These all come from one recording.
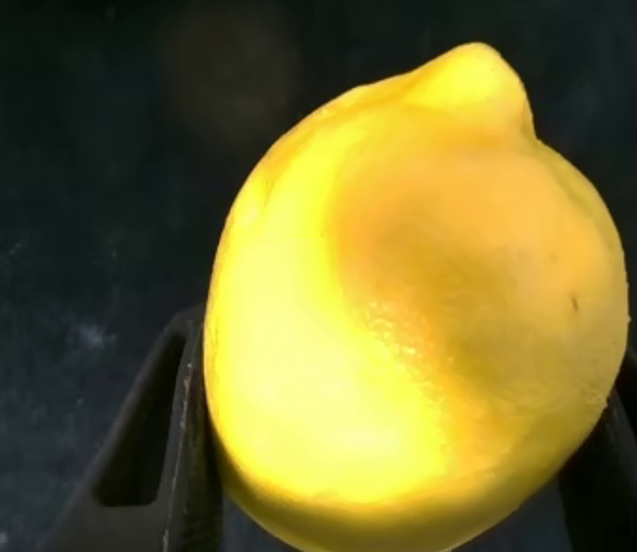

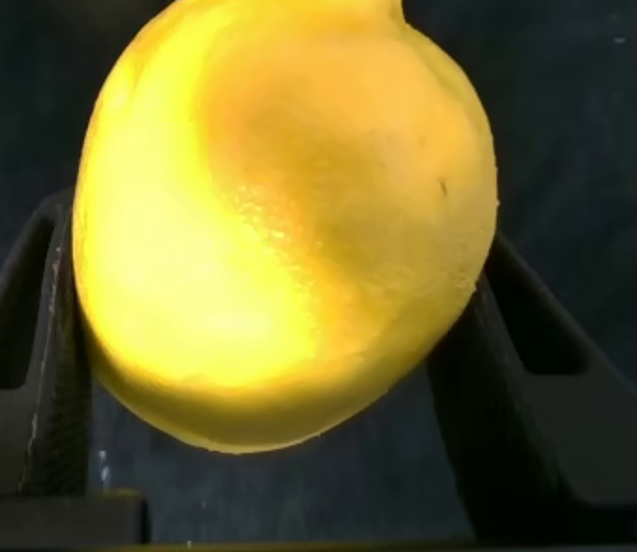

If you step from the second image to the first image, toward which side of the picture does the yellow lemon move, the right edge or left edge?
right edge

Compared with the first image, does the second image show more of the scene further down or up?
down

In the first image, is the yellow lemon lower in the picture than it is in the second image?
yes

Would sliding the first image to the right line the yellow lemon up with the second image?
no

